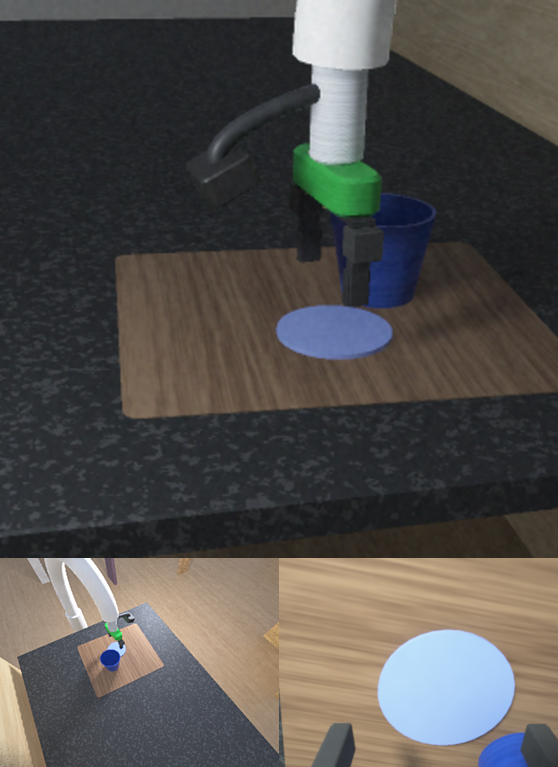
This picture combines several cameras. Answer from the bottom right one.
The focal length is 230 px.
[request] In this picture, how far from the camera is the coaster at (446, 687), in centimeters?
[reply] It's 15.7cm away.
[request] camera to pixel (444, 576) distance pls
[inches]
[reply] Around 5.0in.
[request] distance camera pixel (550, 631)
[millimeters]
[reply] About 144mm from the camera.
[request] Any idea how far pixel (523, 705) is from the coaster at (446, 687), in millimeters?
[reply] approx 60mm
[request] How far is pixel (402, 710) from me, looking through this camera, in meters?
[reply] 0.166m from the camera.
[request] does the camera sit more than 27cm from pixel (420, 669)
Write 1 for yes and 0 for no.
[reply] 0
